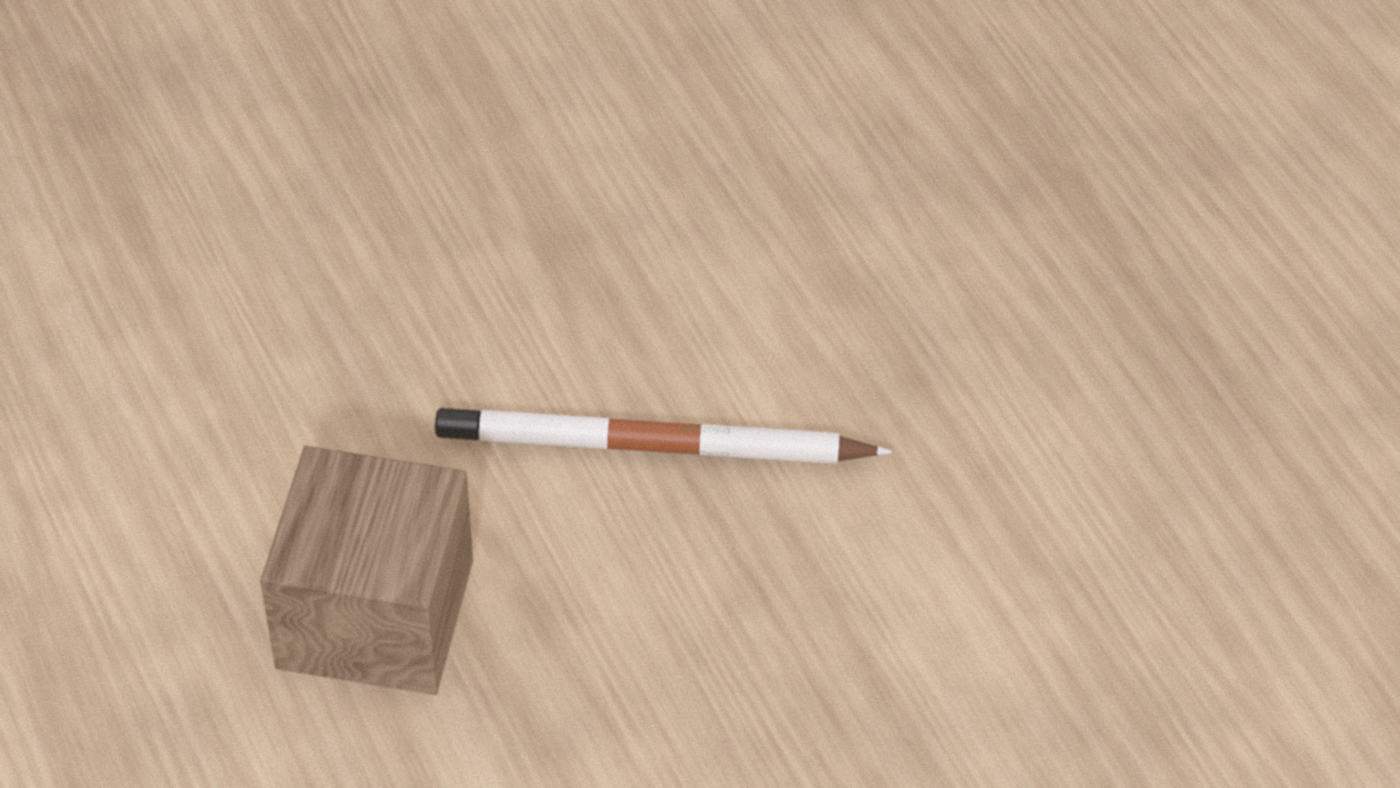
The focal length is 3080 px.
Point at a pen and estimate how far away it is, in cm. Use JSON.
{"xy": [650, 436], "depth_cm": 97.0}
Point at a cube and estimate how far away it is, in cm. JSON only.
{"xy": [368, 569], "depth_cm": 88.8}
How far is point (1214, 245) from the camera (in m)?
1.034
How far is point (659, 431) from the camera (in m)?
0.970
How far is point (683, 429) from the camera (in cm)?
97.1
